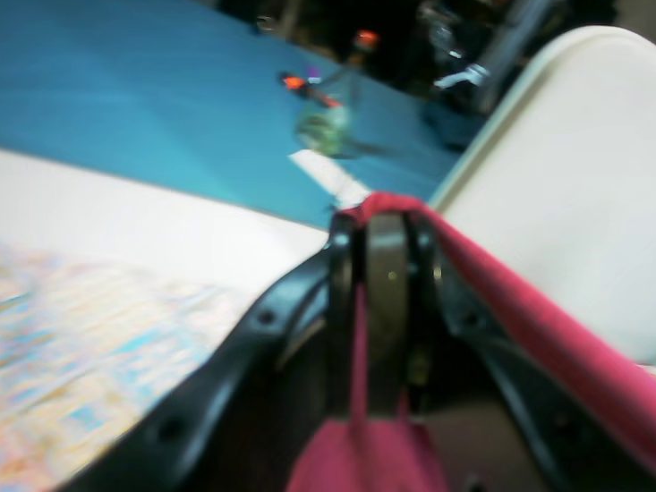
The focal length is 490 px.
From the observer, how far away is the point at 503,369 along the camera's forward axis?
2.74 inches

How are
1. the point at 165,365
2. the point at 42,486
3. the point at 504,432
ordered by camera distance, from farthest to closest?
the point at 165,365 → the point at 42,486 → the point at 504,432

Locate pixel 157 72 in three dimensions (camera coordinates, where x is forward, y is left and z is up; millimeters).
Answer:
(932, 303, 310)

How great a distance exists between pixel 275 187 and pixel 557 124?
472mm

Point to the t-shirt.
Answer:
(604,368)

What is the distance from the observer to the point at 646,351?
2.828ft

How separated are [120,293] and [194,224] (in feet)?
0.519

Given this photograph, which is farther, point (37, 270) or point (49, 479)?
point (37, 270)

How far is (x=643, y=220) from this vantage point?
1.952 ft

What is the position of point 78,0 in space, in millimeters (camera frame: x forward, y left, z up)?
(1006, 470, 466)

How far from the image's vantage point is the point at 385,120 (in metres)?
1.181

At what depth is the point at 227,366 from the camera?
75mm

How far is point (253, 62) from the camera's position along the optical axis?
111.2 centimetres

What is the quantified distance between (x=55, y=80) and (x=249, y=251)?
1.371 ft

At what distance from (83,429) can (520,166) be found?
1.672 feet

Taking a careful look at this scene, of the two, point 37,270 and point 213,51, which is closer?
point 37,270

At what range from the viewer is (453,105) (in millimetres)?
1384

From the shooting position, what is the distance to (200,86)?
37.80 inches
